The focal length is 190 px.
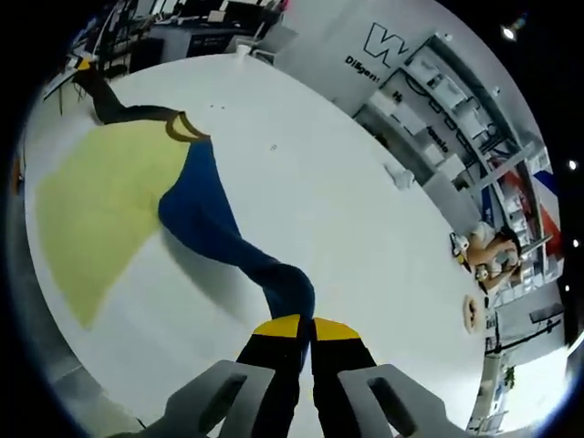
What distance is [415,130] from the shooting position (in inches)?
65.55

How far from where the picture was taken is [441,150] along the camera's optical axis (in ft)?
6.23

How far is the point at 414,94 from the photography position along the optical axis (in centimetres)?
162.0

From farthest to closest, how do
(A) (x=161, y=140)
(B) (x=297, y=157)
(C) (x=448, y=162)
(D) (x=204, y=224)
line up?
(C) (x=448, y=162)
(B) (x=297, y=157)
(A) (x=161, y=140)
(D) (x=204, y=224)

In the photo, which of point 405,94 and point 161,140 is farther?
point 405,94

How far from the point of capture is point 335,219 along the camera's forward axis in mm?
422

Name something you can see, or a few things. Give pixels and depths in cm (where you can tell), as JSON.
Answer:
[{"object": "grey sleeve", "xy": [127, 111]}, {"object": "person", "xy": [488, 260]}, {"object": "blue sleeve", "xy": [224, 242], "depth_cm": 19.7}]

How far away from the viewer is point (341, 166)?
53.9 centimetres

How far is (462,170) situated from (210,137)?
2294mm

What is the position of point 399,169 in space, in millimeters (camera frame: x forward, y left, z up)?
(732, -412, 252)

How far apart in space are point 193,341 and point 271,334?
7.82 inches

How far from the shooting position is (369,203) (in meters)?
0.52

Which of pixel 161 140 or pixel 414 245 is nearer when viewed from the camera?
pixel 161 140

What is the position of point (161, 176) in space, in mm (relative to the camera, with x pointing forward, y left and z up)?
(255, 240, 87)

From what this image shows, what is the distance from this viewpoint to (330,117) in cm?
68.9

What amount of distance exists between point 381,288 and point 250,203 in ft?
1.10

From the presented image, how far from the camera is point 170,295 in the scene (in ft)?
0.68

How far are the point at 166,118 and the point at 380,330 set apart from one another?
2.222ft
